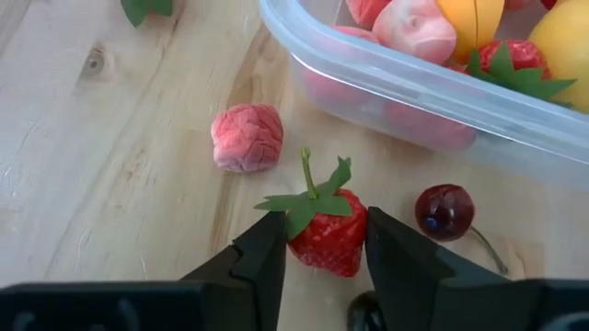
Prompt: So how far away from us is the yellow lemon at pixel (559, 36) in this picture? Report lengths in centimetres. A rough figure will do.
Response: 12

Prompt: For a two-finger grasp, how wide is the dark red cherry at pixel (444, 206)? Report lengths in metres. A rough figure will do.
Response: 0.02

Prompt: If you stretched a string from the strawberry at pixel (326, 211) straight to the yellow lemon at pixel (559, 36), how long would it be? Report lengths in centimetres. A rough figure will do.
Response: 12

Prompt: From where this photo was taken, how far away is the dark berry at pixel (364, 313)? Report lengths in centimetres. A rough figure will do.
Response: 11

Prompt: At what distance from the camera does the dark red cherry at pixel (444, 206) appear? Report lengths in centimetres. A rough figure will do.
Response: 11

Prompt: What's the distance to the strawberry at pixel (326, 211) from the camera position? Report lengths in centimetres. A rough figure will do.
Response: 10

